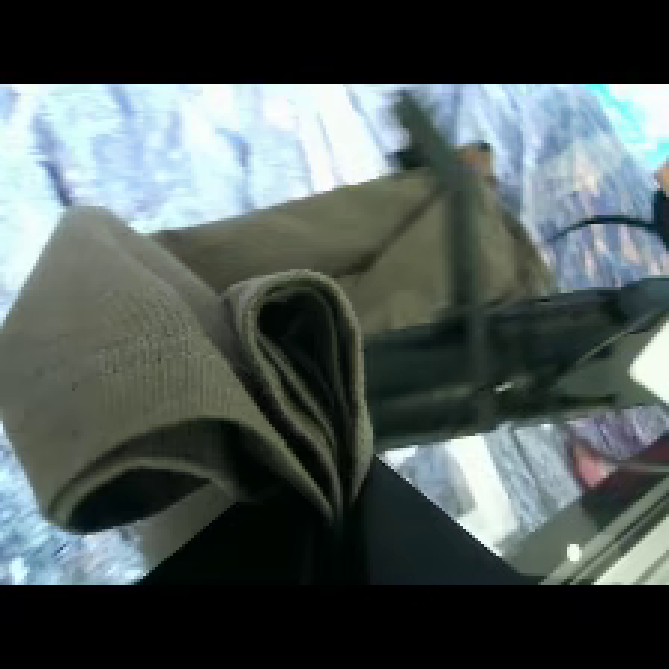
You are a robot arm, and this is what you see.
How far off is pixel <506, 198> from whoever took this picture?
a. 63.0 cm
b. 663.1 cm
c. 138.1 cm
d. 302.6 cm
a
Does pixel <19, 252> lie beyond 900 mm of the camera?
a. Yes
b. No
b
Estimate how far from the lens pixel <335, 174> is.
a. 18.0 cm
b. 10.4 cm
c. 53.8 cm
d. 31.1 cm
c
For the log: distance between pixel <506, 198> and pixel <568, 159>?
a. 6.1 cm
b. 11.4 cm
b
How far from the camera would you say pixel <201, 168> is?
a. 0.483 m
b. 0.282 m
a
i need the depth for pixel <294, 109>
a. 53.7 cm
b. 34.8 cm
a
